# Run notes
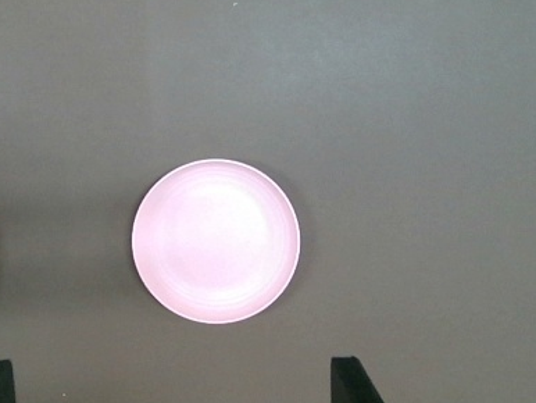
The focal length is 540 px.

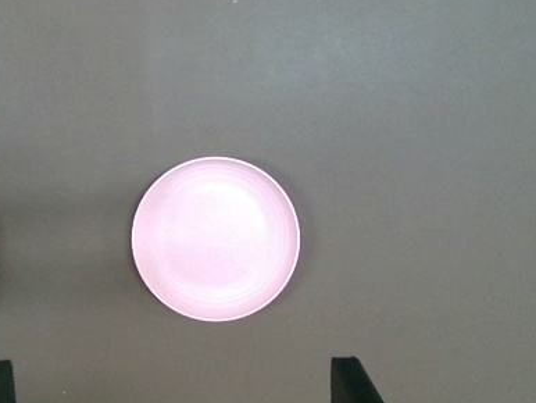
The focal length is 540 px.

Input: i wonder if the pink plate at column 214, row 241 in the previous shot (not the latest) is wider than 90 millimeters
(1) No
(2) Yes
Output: 2
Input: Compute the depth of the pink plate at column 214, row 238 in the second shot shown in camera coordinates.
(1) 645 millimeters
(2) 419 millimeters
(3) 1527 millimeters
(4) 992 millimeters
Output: 1
